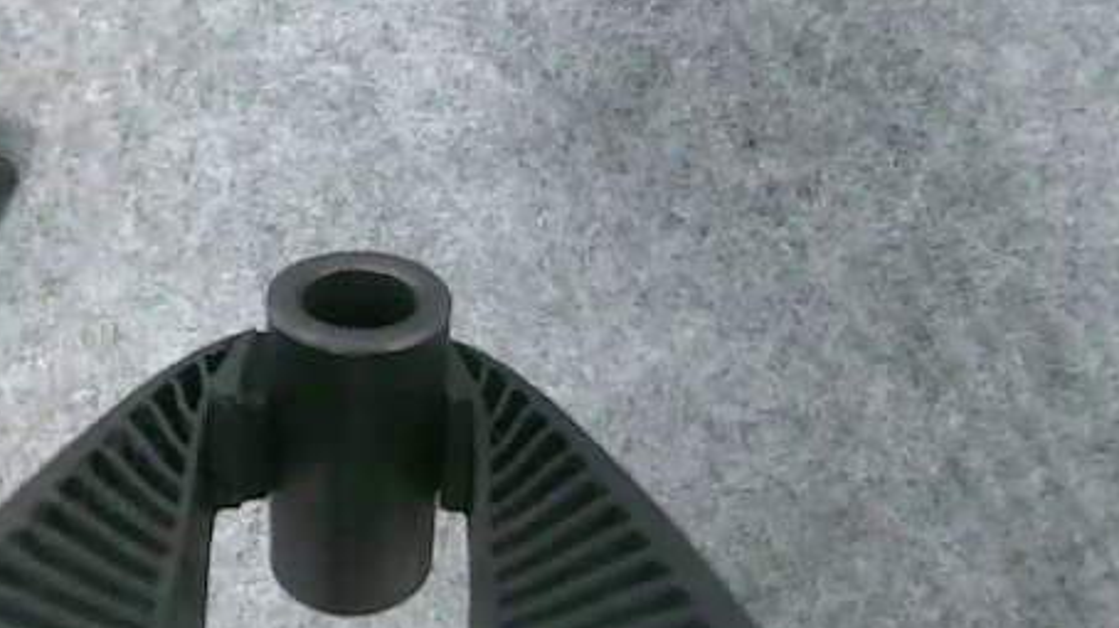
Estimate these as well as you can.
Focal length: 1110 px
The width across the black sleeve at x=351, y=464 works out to 2 centimetres.
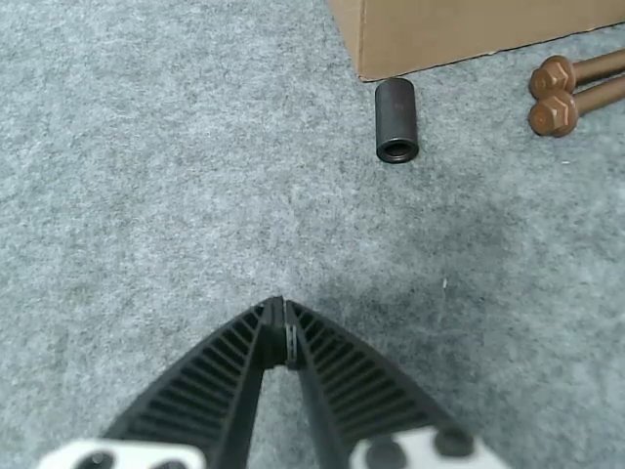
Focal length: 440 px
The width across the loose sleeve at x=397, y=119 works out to 2 centimetres.
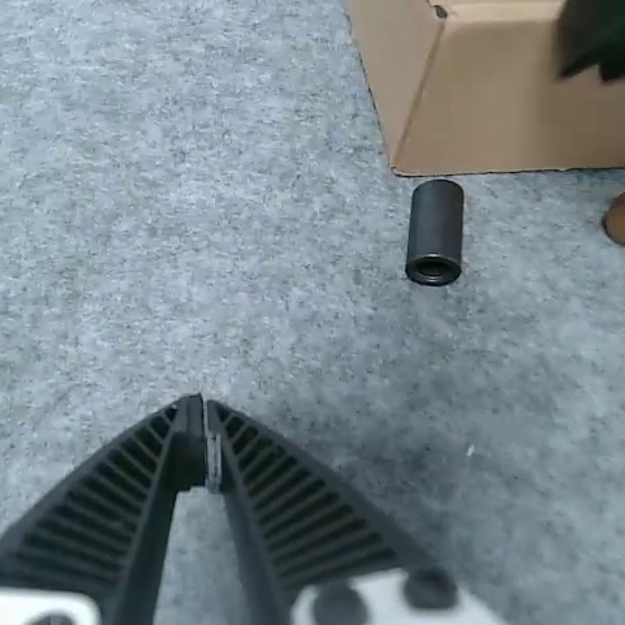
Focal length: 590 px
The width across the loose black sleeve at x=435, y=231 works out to 2 centimetres.
